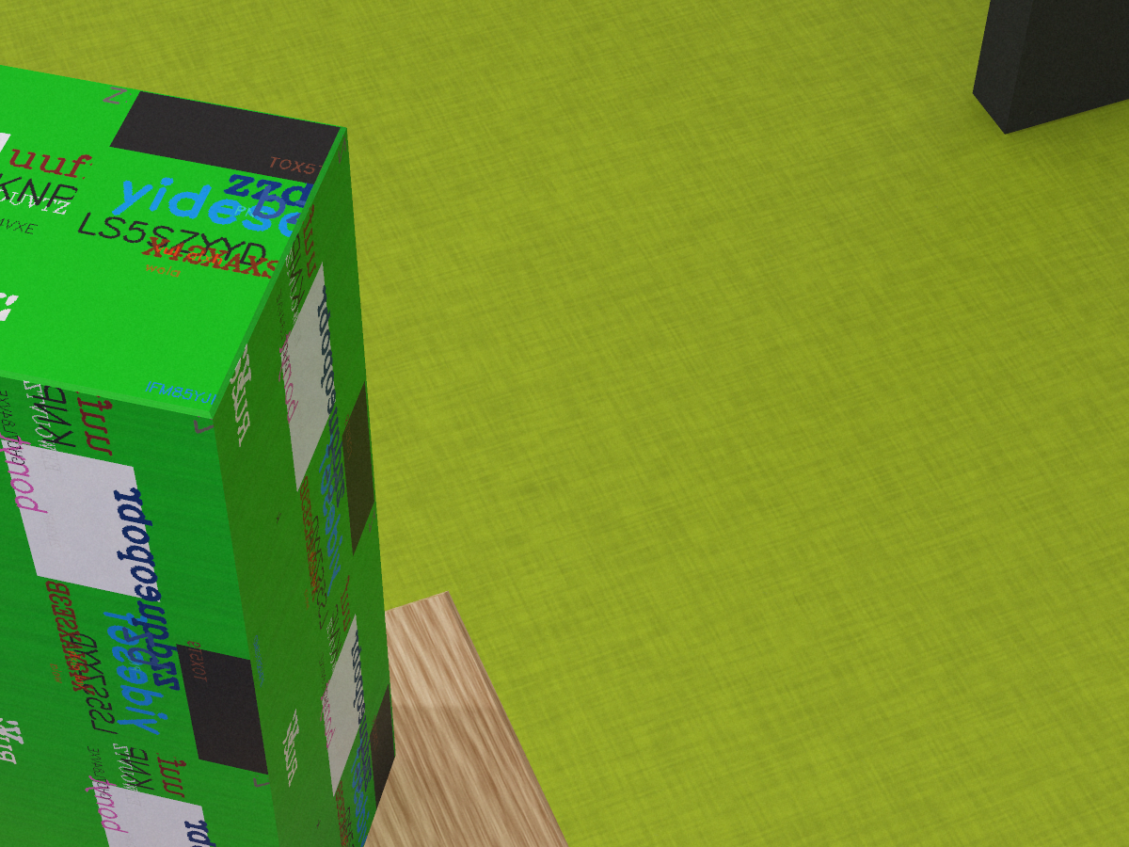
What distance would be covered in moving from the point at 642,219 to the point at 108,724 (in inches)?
58.32

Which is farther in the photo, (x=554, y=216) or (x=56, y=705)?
(x=554, y=216)

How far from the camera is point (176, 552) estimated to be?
1.317 feet

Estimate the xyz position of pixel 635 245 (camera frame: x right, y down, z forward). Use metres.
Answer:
(0.058, -0.146, 1.888)

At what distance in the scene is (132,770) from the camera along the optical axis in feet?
1.52

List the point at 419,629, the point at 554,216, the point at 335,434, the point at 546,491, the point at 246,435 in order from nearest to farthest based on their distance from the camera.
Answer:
the point at 246,435, the point at 335,434, the point at 419,629, the point at 546,491, the point at 554,216

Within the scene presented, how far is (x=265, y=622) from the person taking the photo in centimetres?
42.7

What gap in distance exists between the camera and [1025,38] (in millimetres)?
1895

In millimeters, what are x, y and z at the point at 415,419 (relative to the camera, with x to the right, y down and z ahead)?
(-114, -3, 1763)

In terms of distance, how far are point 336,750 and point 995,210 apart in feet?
4.90

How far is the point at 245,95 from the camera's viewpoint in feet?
6.56

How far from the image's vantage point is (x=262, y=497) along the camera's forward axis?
408mm

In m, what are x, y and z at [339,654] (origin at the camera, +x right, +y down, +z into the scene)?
(-0.048, 0.049, 0.491)

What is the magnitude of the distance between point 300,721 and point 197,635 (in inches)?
2.17

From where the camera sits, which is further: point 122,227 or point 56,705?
point 56,705

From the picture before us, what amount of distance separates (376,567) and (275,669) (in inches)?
2.88

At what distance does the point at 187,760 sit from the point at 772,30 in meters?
1.69

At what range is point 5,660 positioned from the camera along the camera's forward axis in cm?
44.3

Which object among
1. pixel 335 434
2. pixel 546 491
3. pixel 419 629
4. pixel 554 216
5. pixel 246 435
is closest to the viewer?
pixel 246 435

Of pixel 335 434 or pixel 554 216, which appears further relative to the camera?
pixel 554 216

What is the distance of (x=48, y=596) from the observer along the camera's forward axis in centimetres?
42.2

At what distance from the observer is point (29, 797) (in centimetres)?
48.2

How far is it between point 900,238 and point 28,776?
149.0 cm
